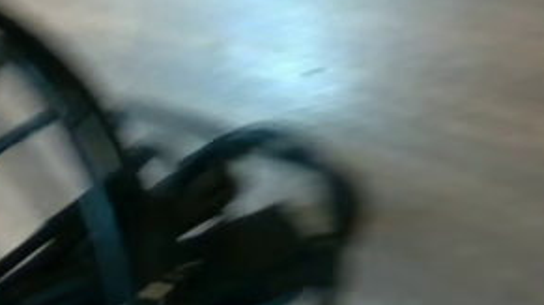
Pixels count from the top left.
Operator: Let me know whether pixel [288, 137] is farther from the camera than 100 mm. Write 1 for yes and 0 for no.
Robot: 1
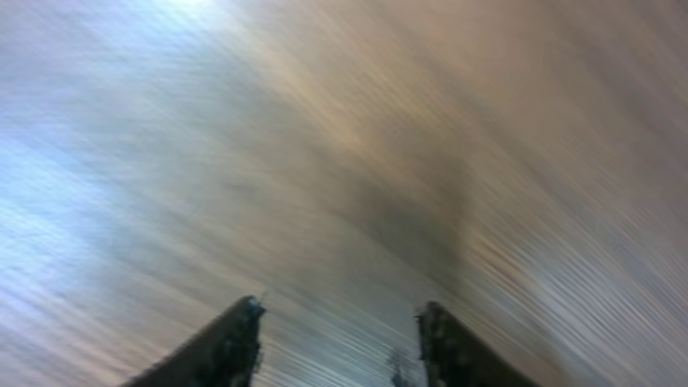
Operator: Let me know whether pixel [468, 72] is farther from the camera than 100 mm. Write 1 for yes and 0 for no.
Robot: 1
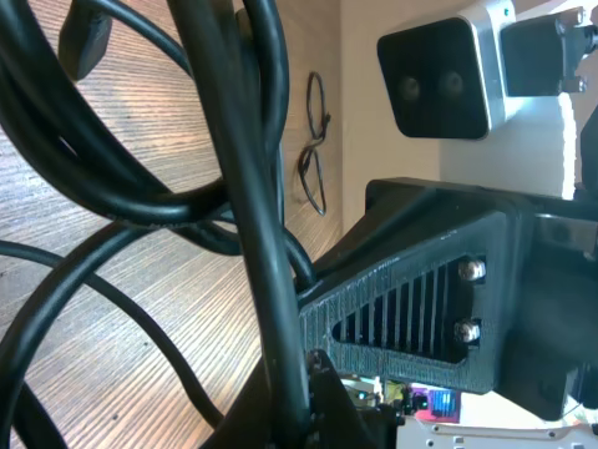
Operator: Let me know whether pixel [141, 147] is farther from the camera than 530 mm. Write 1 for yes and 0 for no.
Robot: 0
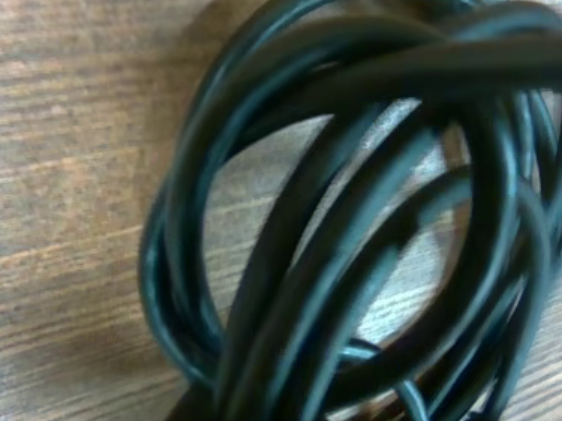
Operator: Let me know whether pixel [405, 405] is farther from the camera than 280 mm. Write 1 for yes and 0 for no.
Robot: 0
